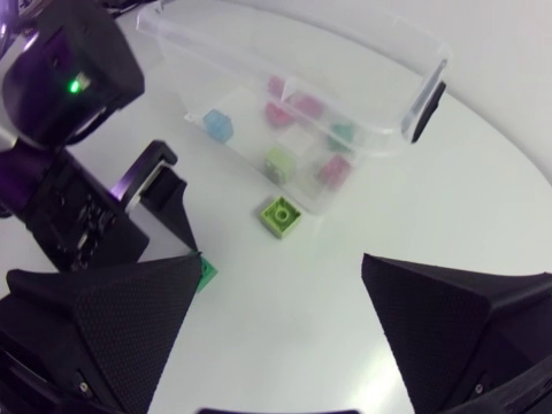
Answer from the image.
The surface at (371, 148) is 16.8 cm above the table.
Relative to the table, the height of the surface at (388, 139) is 17.3 cm.
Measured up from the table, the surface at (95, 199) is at 16.9 cm.
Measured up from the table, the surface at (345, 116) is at 17.7 cm.
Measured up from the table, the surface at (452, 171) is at 0.0 cm.
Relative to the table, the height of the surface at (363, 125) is 17.7 cm.
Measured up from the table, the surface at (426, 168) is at 0.0 cm.
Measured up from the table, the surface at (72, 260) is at 16.6 cm.
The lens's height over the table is 27.1 cm.
